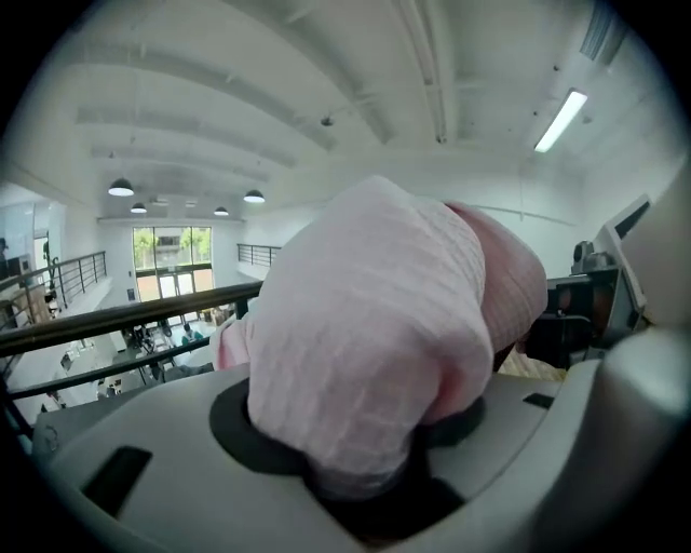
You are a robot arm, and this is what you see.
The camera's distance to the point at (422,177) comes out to 2.73 m.
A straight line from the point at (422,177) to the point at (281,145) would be 3.28 m long.
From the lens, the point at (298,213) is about 4.36 m away.
